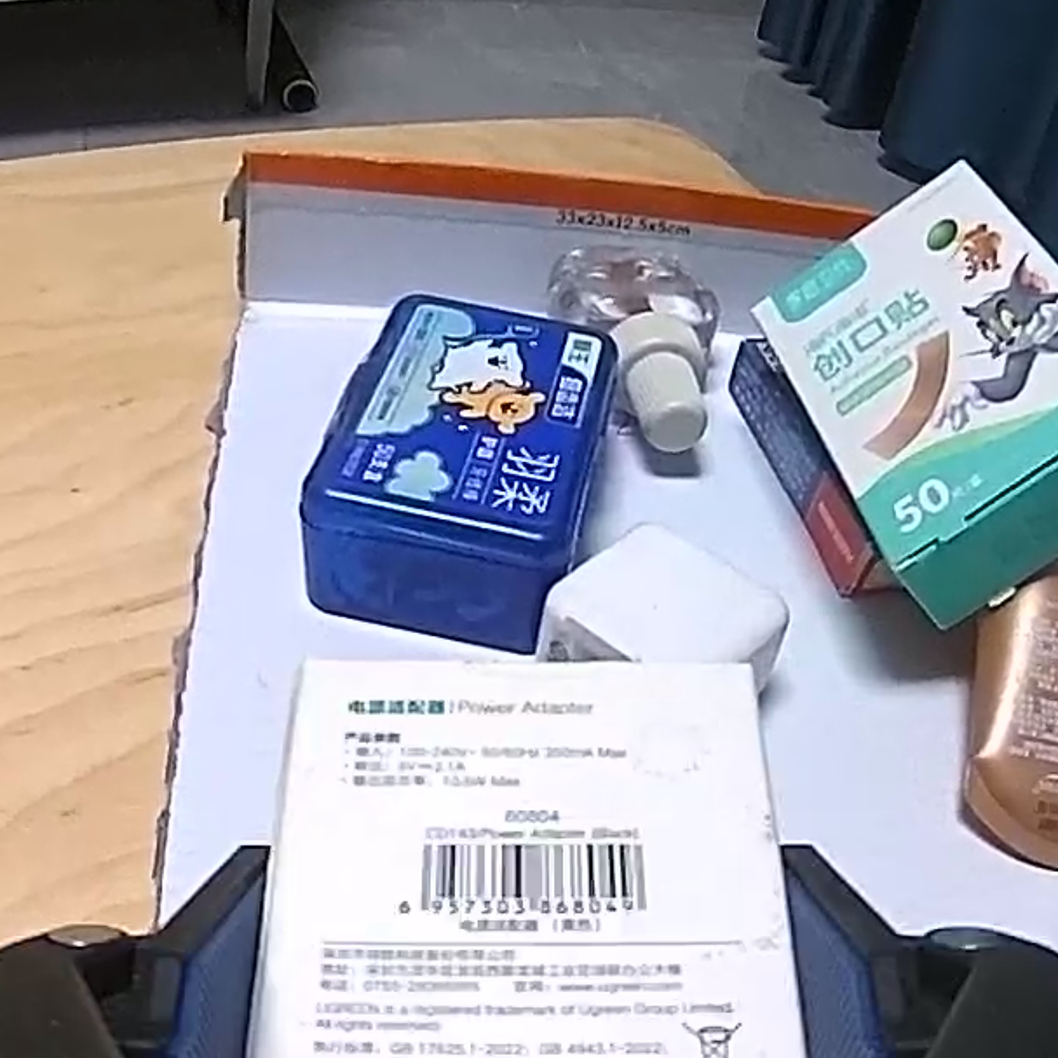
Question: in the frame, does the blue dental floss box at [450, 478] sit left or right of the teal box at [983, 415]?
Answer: Left.

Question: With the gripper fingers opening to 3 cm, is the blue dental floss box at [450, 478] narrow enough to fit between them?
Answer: No.

